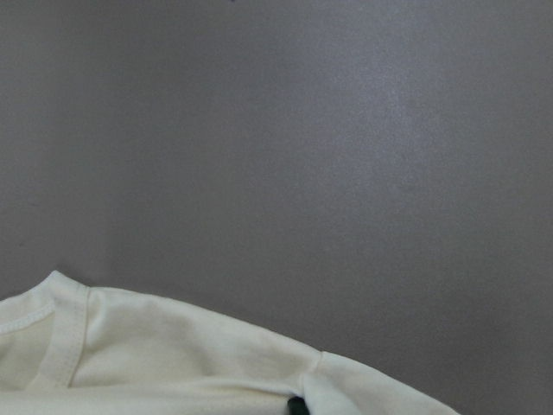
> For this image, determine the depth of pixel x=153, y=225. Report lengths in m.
0.205
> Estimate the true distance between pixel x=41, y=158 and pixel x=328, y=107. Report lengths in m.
0.159
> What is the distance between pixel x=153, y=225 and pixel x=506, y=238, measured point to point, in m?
0.173
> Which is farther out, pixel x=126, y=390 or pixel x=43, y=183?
pixel x=43, y=183
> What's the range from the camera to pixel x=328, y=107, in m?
0.212
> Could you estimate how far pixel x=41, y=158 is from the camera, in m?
0.219
